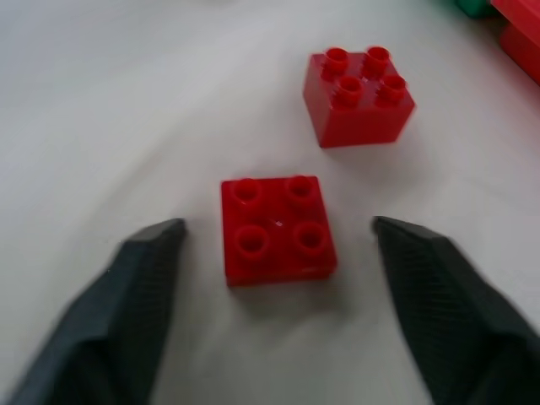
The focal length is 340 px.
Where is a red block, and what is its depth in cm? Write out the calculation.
Position in the image: (276, 229)
Edge pixels: (222, 233), (328, 226)
Size in the image = √((328 - 222)² + (233 - 226)²) = 106 px
True size ≈ 2.9 cm
Distance = focal length · true size / size in the image = 340 · 2.9 / 106 = 9.3 cm
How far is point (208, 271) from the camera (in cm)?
9.6
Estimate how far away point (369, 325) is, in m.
0.089
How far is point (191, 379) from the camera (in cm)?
8.2
